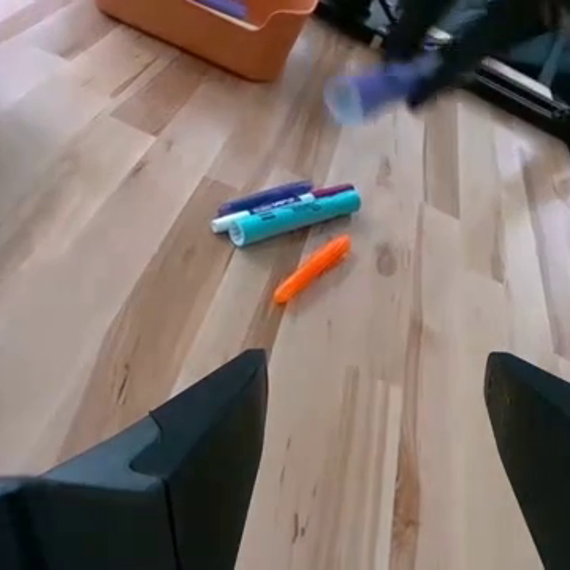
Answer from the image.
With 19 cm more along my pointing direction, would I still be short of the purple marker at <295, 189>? yes
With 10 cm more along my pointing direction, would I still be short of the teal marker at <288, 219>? yes
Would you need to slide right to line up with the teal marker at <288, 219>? no
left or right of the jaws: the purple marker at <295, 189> The answer is left.
